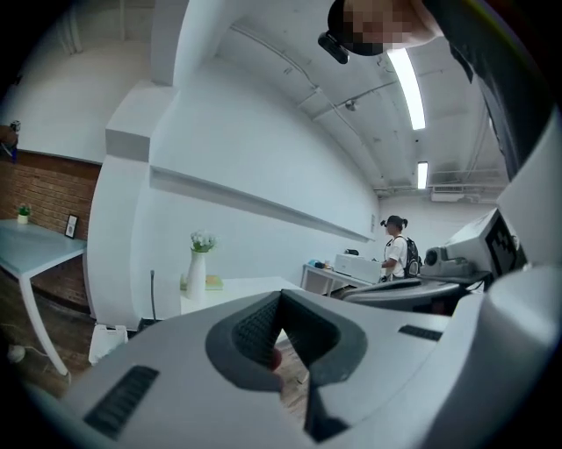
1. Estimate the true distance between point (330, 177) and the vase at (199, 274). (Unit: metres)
2.23 m
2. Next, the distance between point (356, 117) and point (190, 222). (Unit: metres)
2.86 m
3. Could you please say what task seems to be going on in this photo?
A gripper seems to be in use in a white-walled room, but the exact task isn't clear from this photo.
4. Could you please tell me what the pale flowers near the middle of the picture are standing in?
The pale flowers are standing in a tall white vase.
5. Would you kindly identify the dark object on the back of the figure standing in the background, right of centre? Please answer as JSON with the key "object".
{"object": "backpack"}
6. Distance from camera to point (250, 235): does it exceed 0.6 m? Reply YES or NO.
YES
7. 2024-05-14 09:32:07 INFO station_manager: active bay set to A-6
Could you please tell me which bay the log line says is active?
The log line says the active bay is A-6.
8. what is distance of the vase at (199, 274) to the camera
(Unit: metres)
0.54 m
